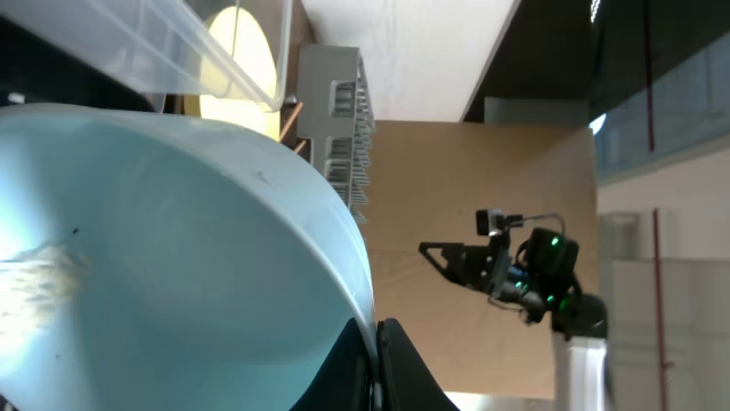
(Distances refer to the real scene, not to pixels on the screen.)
(1) How far is the spot at (322, 348) from the spot at (400, 140)? Roughly is fine.
Solution: ~42 in
(2) Tell me the distance from the viewpoint to the spot at (400, 140). Roughly is fine.
Solution: ~46 in
(3) Guess how far the spot at (459, 234) is from the lens. Roughly is fine.
Solution: ~44 in
(4) Say which is more distant from the camera: the spot at (310, 48) or the spot at (549, 69).
Solution: The spot at (549, 69)
